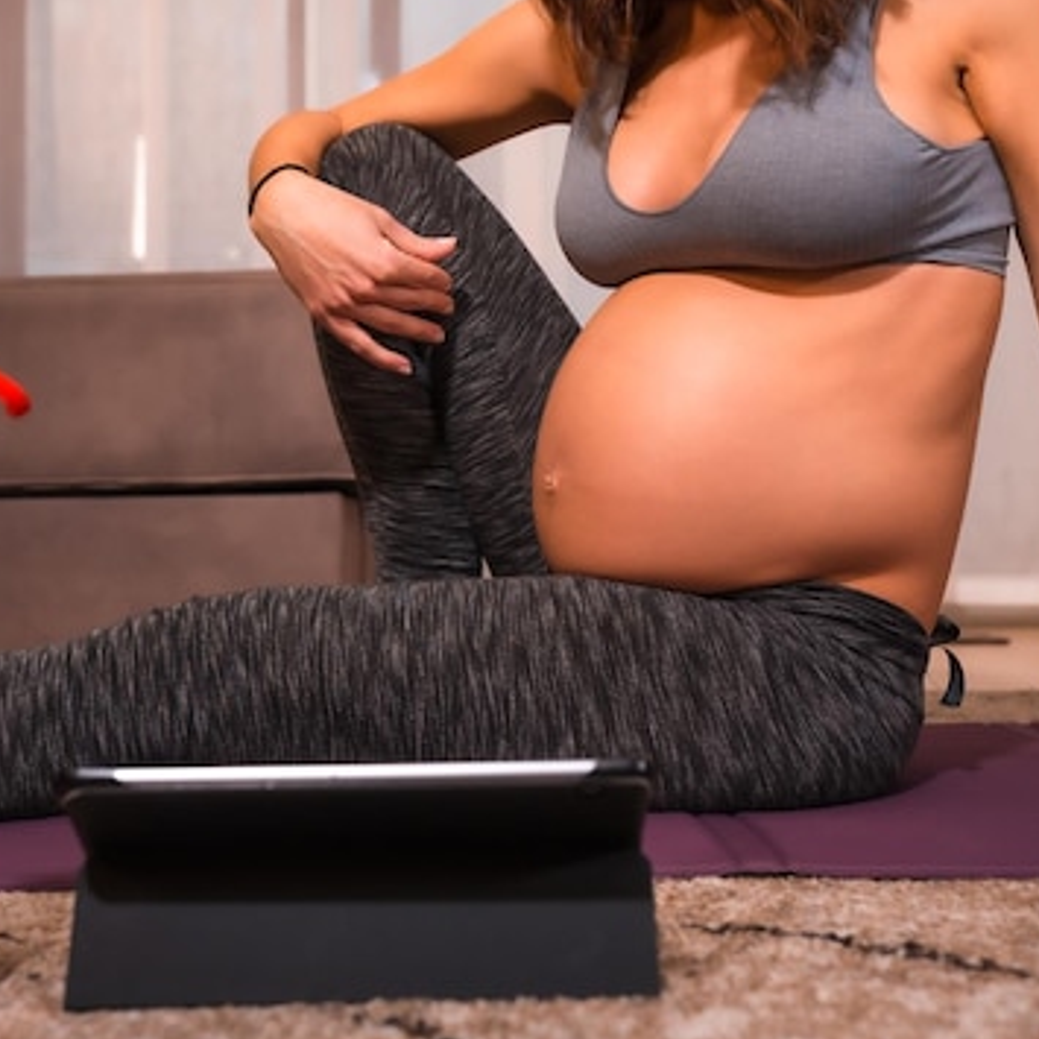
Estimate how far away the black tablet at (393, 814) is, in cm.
55.2
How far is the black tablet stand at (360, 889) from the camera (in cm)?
57.7
